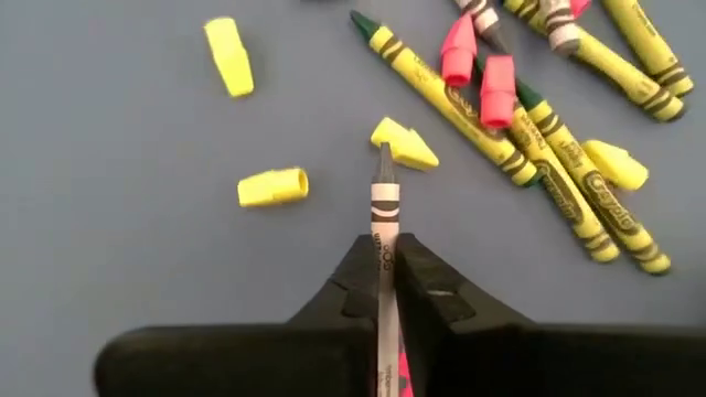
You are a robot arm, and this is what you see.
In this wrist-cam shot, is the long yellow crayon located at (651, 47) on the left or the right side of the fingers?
Right
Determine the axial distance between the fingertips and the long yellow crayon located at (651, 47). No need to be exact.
5 cm
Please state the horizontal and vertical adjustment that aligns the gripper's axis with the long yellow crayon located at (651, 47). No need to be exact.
Right: 10 cm, up: 6 cm
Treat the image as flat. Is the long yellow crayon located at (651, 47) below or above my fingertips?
Above
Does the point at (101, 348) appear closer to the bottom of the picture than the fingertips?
Yes
